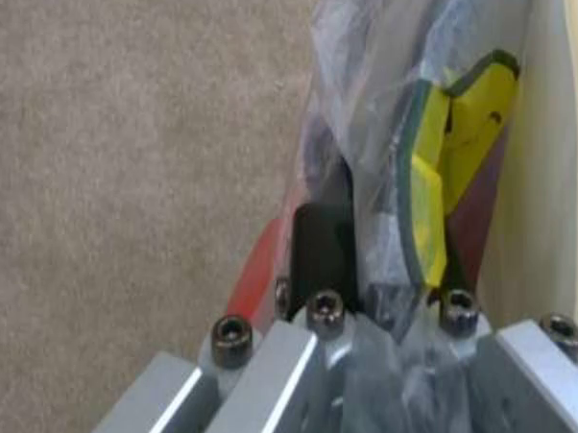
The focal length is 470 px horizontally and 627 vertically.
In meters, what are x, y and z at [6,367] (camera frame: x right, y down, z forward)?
(-0.235, 0.094, 0.407)

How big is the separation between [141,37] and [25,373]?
31.6cm

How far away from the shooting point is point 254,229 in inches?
20.37

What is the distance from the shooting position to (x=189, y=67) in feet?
1.899

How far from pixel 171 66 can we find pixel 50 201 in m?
0.184

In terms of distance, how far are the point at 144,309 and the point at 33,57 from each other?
25.8cm

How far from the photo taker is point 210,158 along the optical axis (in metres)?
0.536

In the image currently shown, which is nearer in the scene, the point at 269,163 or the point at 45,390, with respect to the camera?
the point at 45,390

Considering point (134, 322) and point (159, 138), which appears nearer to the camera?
point (134, 322)

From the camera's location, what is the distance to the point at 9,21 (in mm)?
542

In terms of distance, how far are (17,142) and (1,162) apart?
0.022 m

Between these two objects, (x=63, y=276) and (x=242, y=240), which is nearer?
(x=63, y=276)

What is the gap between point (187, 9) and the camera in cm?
61.8

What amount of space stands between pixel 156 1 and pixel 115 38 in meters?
0.073

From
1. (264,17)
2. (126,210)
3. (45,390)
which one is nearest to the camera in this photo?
(45,390)

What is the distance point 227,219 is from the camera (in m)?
0.514

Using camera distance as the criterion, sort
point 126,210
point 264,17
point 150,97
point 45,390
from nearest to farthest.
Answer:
point 45,390 → point 126,210 → point 150,97 → point 264,17

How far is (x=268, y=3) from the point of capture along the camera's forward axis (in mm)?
660

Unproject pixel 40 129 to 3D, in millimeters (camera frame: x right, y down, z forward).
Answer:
(-256, -68, 498)

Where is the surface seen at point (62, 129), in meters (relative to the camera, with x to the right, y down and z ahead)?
(-0.236, -0.069, 0.504)

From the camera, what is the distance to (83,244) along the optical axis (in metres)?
0.462

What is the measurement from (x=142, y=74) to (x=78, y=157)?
11.1 centimetres

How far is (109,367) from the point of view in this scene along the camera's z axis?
16.78 inches
